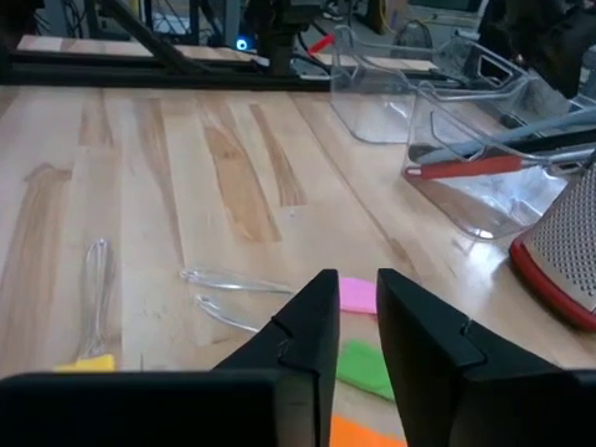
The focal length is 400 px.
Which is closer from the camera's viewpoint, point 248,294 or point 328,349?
point 328,349

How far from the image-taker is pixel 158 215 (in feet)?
1.236

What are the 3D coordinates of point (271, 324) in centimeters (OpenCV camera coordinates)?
(-0.5, 1.8, 7.4)

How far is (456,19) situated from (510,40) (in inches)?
146.27

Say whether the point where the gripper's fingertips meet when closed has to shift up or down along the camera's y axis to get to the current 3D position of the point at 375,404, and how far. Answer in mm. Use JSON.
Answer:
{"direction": "down", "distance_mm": 101}

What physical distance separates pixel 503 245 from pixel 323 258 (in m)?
0.199

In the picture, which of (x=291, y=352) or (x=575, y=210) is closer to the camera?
(x=291, y=352)

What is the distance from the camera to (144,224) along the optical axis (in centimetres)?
36.5

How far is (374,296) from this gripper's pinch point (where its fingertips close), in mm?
227

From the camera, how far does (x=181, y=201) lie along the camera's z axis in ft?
1.303

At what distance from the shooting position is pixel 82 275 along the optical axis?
1.029 ft

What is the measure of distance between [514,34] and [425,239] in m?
0.219

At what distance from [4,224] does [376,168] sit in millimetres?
375

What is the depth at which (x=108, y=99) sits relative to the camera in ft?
1.756

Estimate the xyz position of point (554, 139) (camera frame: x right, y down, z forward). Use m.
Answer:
(0.295, -0.096, 0.442)

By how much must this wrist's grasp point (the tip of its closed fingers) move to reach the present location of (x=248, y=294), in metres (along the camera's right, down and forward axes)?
(-0.056, 0.038, 0.212)

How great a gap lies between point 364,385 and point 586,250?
21.5 cm

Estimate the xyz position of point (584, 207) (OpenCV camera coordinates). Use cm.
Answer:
(23.4, -1.3, 31.1)

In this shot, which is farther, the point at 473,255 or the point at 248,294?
the point at 473,255

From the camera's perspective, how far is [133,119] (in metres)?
0.504

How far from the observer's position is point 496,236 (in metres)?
0.418

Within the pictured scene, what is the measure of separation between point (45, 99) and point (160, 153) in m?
0.181

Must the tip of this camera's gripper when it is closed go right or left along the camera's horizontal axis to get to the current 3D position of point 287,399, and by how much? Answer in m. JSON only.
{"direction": "left", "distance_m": 0.020}

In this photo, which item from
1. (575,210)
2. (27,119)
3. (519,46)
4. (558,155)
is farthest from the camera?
(27,119)

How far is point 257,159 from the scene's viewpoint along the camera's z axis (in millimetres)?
474

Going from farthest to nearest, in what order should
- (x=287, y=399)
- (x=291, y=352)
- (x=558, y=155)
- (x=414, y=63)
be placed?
(x=414, y=63), (x=558, y=155), (x=291, y=352), (x=287, y=399)

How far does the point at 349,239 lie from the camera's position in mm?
387
